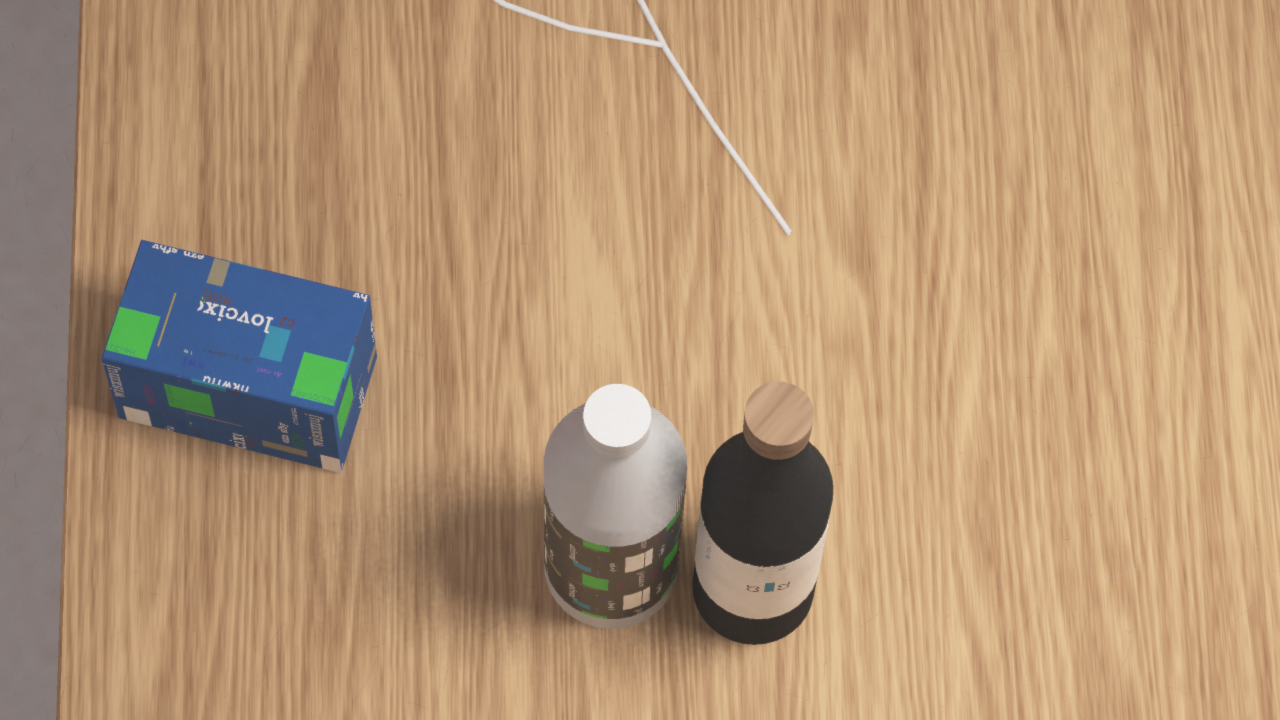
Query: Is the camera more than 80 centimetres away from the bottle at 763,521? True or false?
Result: True.
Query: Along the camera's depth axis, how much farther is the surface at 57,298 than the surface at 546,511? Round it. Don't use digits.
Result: One hundred three centimetres.
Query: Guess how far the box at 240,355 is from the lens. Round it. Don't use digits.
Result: One hundred seventy-nine centimetres.
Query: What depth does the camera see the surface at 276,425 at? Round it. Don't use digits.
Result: One hundred eighty-one centimetres.
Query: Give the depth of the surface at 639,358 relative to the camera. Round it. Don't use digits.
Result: One hundred eighty-eight centimetres.
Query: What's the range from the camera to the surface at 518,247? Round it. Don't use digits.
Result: One hundred ninety centimetres.
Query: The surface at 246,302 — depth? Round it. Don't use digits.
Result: One hundred eighty centimetres.
